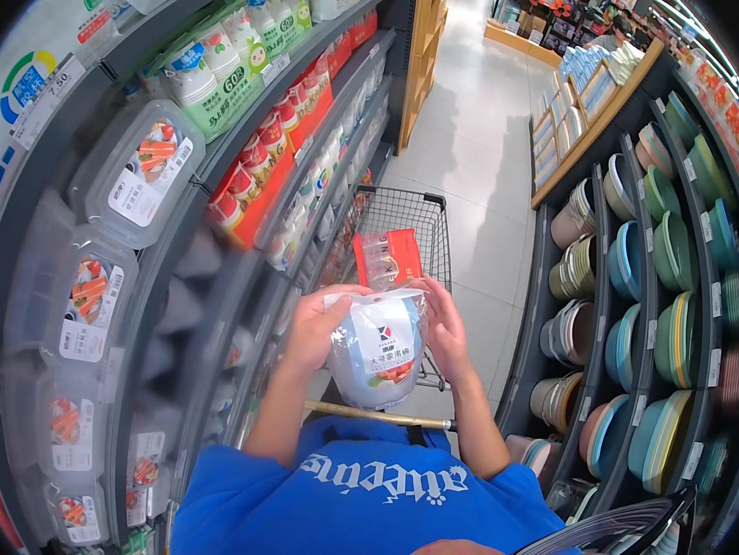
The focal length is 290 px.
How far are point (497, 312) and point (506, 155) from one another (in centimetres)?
143.2

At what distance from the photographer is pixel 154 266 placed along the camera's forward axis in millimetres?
355

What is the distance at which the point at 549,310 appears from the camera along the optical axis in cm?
156.0

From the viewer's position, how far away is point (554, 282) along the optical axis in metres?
1.472

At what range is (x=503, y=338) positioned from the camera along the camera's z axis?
1697mm

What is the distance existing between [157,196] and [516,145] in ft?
9.017

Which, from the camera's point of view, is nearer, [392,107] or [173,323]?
[173,323]

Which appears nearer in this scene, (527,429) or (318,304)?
(318,304)

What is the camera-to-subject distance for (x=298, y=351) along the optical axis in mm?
337

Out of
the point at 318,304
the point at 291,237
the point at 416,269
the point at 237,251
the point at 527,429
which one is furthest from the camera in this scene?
the point at 527,429

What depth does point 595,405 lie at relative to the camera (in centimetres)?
84.0

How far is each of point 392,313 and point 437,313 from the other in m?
0.107

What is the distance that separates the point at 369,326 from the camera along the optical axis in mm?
365

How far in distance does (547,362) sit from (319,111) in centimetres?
177.7

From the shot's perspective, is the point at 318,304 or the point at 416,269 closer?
the point at 318,304

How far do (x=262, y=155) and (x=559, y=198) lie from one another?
1.866m

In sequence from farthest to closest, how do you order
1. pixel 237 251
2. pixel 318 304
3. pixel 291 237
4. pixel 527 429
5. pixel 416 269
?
pixel 527 429 > pixel 416 269 > pixel 291 237 > pixel 237 251 > pixel 318 304

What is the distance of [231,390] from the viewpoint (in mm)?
821

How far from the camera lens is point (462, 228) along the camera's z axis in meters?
1.894

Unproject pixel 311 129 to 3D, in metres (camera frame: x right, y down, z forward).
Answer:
(-0.168, -0.437, 0.745)

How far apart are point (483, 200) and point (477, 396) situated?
6.012ft

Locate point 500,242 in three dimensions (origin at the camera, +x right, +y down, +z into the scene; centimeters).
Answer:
(91.9, -24.9, 184.4)

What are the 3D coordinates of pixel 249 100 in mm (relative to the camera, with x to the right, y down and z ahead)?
(-225, -339, 432)
